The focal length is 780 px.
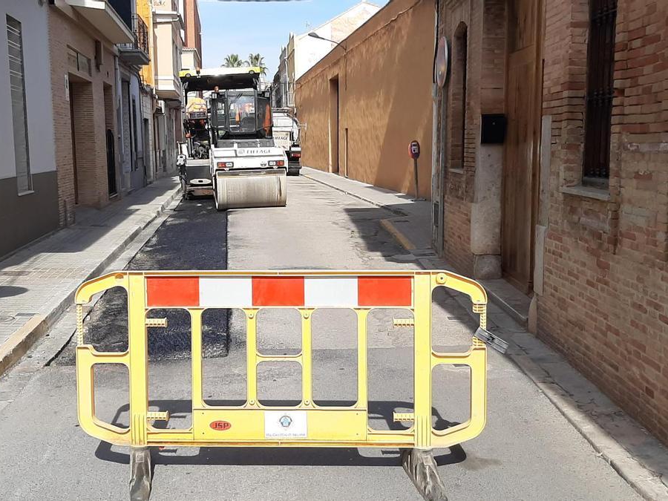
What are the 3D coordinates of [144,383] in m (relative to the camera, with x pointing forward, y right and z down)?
(4.36, -1.07, 0.75)

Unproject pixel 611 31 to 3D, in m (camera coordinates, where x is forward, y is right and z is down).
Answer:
(6.18, 2.16, -1.70)

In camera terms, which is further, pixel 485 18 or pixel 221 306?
pixel 485 18

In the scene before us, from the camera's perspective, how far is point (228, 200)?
1927cm

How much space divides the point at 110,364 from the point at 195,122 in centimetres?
2101

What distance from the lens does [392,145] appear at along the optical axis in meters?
26.1

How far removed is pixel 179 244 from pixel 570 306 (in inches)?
343

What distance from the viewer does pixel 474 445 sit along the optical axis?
490 cm

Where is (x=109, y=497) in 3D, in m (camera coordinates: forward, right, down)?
(4.10, -1.20, 1.32)

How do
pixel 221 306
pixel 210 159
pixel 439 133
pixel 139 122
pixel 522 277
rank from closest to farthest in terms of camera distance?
1. pixel 221 306
2. pixel 522 277
3. pixel 439 133
4. pixel 210 159
5. pixel 139 122

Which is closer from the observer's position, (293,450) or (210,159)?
(293,450)

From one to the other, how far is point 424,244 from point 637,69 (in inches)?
325

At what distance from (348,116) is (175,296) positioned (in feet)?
102

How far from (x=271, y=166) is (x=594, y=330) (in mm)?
14231

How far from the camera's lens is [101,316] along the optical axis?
27.5ft

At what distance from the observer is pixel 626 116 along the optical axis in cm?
532

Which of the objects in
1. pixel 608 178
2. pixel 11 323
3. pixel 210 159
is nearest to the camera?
pixel 608 178

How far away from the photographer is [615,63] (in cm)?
550

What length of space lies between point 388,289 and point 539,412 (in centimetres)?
188

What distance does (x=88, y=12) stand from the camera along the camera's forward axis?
16.8 meters

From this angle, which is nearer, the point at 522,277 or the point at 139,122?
the point at 522,277

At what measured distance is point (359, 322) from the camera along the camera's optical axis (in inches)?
169

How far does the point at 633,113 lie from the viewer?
5221 mm
